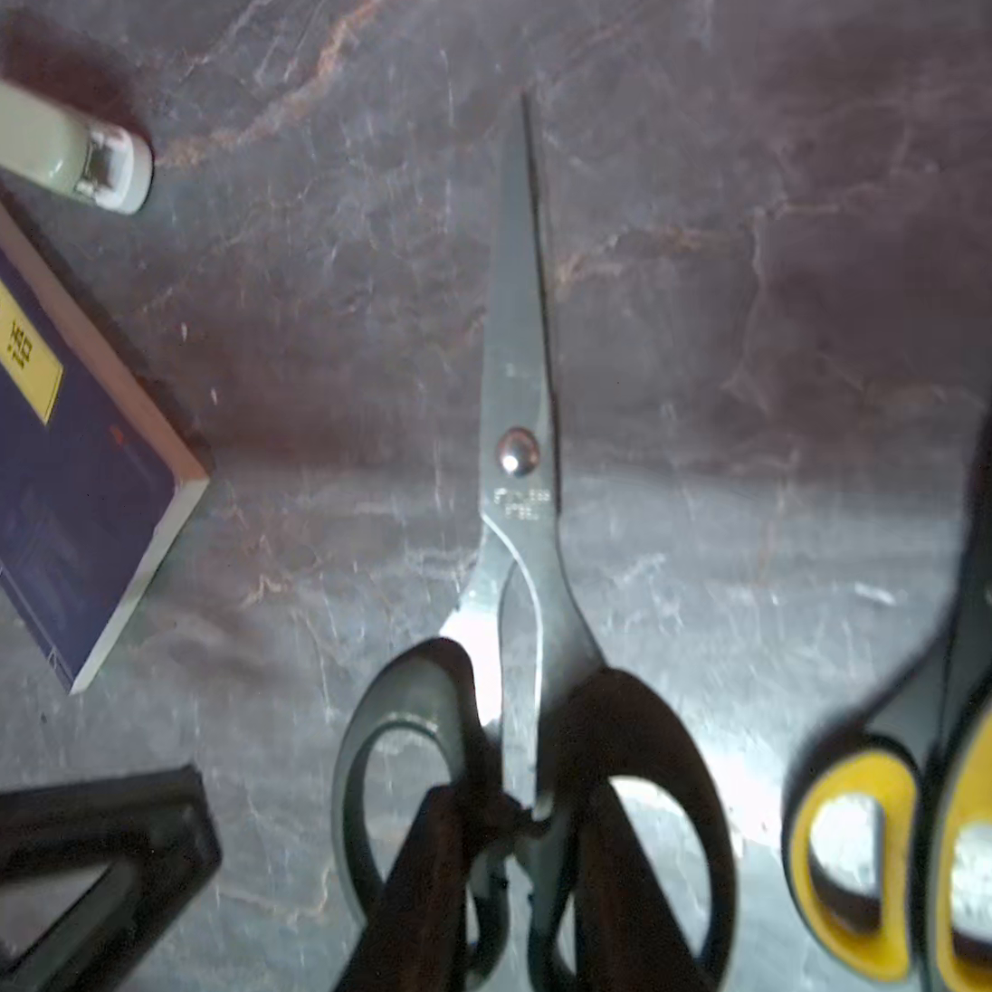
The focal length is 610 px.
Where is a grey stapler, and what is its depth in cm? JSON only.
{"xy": [25, 128], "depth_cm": 22.1}
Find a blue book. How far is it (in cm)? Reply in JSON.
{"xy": [33, 429], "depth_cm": 27.4}
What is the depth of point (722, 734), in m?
0.17
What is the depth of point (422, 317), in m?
0.20
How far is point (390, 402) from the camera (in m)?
0.21
